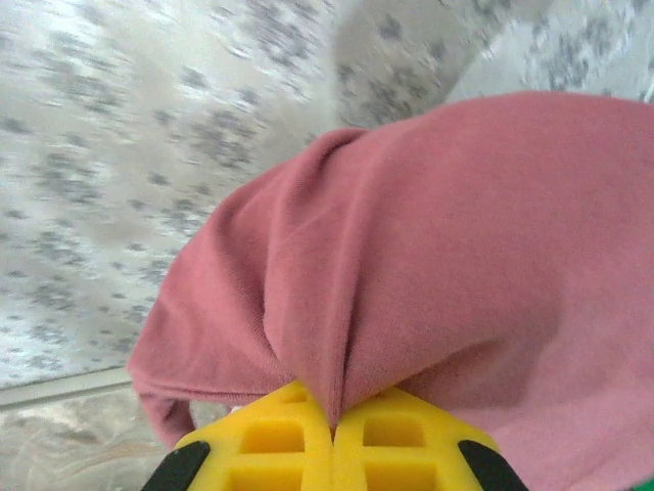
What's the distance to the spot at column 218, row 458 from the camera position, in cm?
about 6.0 centimeters

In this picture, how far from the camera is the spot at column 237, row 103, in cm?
about 24.9 centimeters

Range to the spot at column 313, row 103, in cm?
about 25.6 centimeters

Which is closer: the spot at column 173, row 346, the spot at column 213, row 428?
the spot at column 213, row 428

